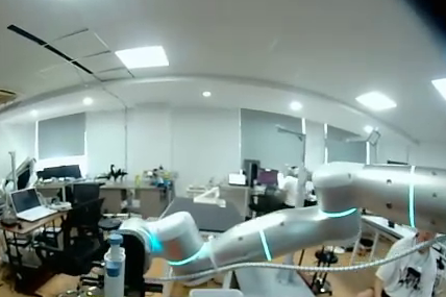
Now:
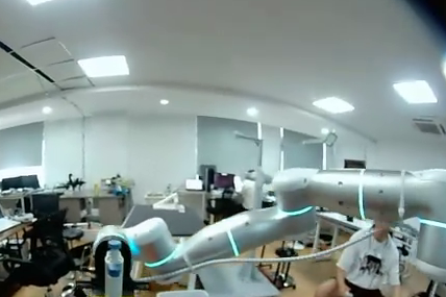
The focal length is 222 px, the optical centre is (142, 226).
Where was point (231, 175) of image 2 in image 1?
[275, 171]
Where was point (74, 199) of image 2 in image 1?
[115, 190]
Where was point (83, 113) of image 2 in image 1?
[125, 104]
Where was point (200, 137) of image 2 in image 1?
[244, 130]
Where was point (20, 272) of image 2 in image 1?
[53, 260]
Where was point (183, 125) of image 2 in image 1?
[227, 118]
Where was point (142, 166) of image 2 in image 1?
[185, 158]
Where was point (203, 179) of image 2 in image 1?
[247, 174]
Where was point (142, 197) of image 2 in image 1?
[184, 190]
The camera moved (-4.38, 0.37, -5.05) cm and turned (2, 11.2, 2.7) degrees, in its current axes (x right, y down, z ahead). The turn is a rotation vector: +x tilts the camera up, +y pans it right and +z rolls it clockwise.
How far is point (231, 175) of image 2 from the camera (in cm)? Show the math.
Same point in image 1: (275, 171)
Lens distortion: too large to triangulate
Estimated depth ≈ 474.9 cm
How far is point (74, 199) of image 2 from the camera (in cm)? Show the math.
Same point in image 1: (115, 190)
Lens distortion: small
With the camera's turn undone = (115, 190) rotated by (-2, -11.2, -2.7) degrees = (68, 199)
Shift in x = 68 − 74 = -6 px, too small to triangulate
Estimated depth ≈ 378.5 cm
